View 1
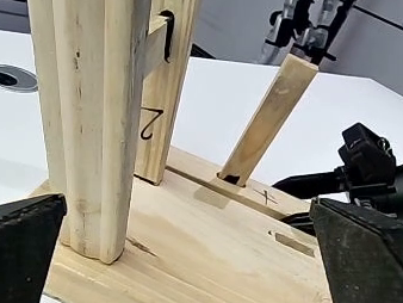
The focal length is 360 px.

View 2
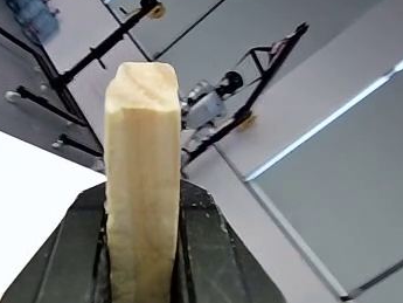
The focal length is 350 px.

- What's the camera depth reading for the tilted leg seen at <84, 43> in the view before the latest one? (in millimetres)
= 135
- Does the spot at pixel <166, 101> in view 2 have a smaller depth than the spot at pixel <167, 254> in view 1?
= yep
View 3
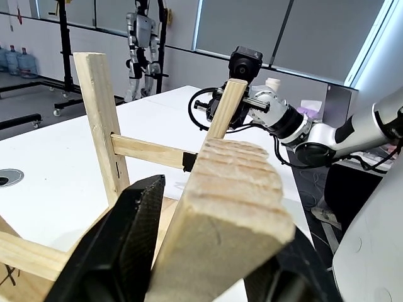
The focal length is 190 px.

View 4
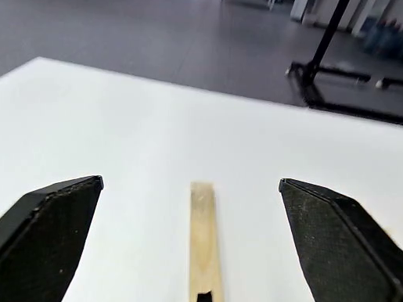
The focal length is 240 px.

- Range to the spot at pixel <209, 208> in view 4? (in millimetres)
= 236
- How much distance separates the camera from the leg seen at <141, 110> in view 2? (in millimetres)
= 58
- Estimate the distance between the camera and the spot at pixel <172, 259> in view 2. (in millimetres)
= 65
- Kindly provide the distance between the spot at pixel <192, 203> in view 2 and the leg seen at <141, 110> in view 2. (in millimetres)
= 25
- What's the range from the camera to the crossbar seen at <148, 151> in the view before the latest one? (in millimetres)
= 222
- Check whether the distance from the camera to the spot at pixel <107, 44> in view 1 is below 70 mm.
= nope
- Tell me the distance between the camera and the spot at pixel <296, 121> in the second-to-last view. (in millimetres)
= 369
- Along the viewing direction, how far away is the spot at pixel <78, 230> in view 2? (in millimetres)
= 66
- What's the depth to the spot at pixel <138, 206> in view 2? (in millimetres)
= 62
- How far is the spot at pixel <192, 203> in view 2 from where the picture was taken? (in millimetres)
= 73
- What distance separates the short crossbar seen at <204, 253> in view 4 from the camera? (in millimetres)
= 199
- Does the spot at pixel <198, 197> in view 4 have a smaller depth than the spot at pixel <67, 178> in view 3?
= yep
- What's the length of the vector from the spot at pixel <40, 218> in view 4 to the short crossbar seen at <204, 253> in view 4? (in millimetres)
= 161
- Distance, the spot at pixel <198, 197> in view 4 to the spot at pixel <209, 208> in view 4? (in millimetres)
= 20
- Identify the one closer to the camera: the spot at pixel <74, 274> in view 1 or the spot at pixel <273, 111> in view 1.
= spot at pixel <74, 274> in view 1
